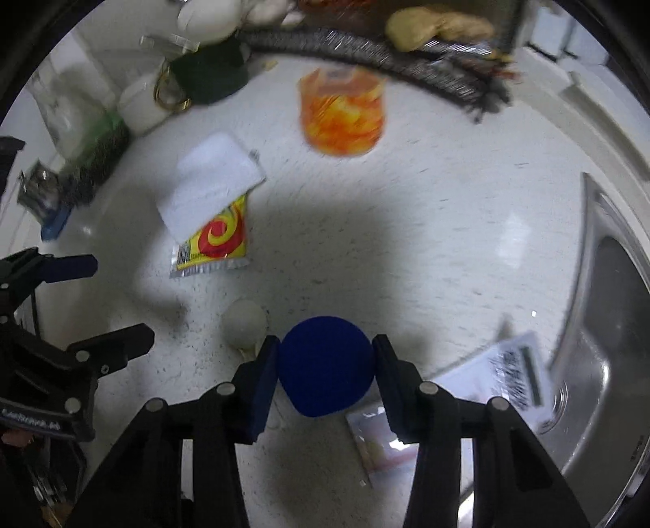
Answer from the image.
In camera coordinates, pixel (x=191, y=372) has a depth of 12.9 cm.
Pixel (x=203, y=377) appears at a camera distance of 12.8 cm.
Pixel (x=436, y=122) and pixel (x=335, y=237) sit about 14.3 cm from each other.
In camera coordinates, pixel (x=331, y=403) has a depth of 9.3 cm.
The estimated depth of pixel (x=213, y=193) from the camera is 16.5 cm.
